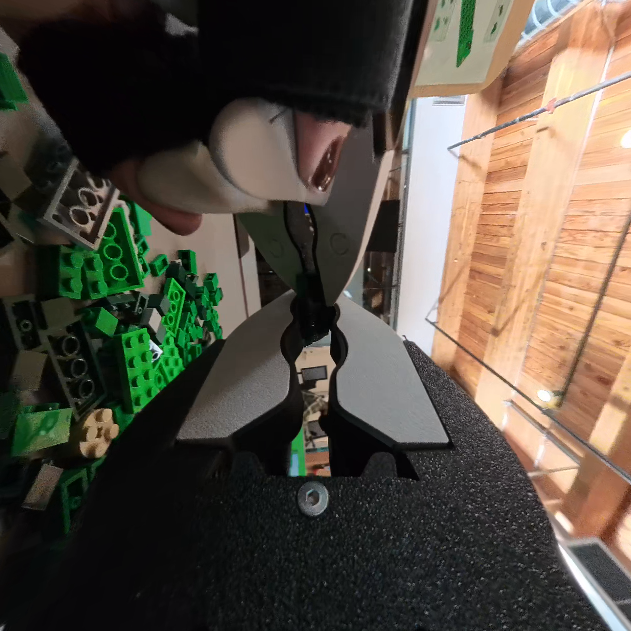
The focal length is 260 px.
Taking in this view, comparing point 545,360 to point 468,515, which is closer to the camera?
point 468,515

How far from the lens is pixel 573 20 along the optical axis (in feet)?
6.73

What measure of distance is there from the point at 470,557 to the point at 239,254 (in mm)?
396

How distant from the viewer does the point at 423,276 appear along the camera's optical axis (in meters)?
4.04

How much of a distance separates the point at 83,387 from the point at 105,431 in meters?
0.02

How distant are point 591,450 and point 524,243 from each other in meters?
1.89

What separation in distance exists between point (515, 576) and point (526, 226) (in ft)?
11.18

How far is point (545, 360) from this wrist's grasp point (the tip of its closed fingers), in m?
3.73

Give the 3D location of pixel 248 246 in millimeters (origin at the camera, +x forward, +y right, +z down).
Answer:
(469, -118, -122)

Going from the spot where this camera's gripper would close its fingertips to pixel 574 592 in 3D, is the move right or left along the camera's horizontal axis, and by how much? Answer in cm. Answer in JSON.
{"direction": "right", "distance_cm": 4.1}

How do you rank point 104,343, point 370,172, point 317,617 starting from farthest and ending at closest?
point 104,343 → point 370,172 → point 317,617

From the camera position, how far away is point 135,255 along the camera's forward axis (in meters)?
0.11

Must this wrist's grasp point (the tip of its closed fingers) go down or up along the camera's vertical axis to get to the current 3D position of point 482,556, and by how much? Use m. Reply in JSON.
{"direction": "down", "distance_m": 0.048}

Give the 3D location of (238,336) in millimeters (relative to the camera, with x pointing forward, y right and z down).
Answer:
(96, -28, 8)

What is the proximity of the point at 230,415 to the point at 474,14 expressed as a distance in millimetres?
462

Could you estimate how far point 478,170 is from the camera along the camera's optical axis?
349.8cm

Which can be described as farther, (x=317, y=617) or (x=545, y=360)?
(x=545, y=360)

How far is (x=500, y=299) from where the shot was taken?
2.93 meters

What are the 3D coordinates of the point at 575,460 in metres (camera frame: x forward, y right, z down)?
(2.577, 2.532, 1.412)

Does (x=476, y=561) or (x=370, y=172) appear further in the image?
(x=370, y=172)

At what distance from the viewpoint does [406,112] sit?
129.04 inches

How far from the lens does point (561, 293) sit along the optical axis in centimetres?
265.1

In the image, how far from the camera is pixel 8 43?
2.96 inches

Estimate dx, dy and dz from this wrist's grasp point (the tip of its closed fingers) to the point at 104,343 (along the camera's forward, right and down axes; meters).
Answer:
(-0.039, -0.084, 0.021)

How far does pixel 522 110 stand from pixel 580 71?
34.01 inches

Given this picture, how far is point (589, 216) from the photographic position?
7.727ft

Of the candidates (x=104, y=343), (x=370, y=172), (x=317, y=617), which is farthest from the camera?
(x=104, y=343)
